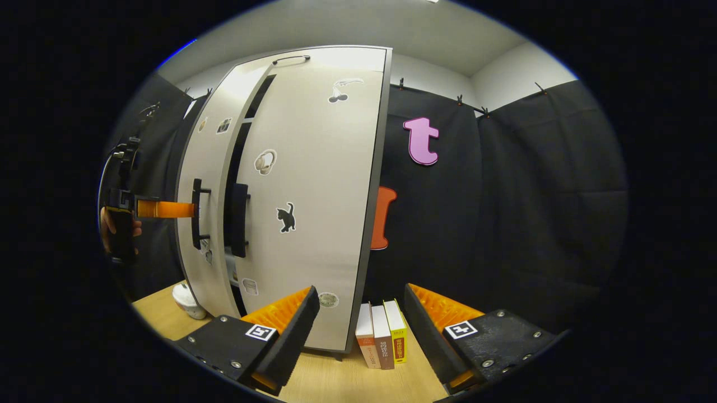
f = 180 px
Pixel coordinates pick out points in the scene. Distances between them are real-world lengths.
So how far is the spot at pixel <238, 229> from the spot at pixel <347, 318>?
Approximately 27.6 cm
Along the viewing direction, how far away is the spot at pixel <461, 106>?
Approximately 69.3 cm
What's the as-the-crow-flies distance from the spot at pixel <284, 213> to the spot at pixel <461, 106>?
Approximately 99.5 cm
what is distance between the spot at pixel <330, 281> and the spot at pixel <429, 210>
Approximately 50.6 cm
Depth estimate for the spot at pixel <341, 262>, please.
Approximately 28.3 cm
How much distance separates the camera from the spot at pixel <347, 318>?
Approximately 29.2 cm
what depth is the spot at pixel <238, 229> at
Approximately 23.9 cm
